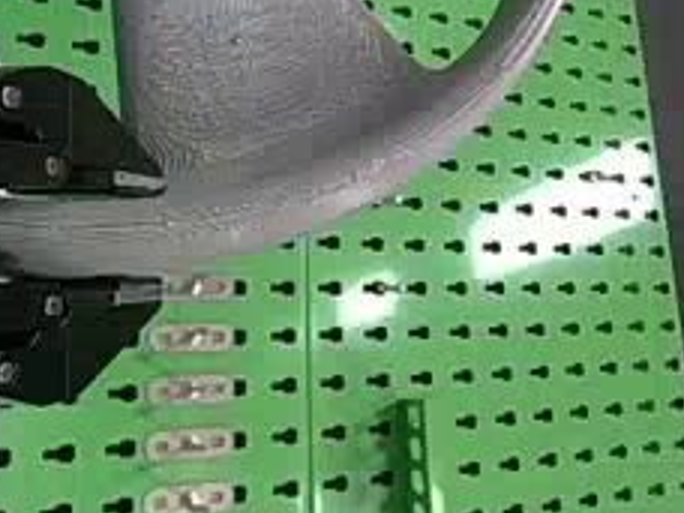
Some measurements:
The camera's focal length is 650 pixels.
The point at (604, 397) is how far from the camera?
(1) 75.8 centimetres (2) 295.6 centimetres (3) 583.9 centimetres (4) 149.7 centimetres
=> (1) 75.8 centimetres
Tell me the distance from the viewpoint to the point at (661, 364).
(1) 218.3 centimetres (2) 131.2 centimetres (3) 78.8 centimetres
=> (3) 78.8 centimetres
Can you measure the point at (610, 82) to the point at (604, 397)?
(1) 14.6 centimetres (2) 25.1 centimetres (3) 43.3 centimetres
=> (3) 43.3 centimetres
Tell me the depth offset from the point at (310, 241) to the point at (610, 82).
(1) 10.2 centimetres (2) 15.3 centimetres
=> (2) 15.3 centimetres
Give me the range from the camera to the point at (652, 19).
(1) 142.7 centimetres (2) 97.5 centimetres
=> (2) 97.5 centimetres
